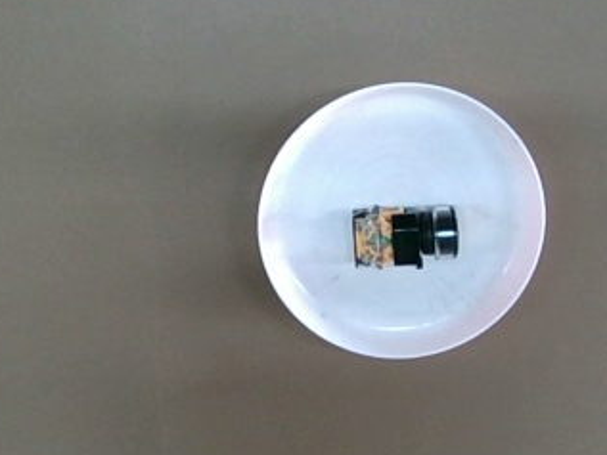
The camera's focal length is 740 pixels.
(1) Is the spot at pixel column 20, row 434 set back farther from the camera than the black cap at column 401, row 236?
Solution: Yes.
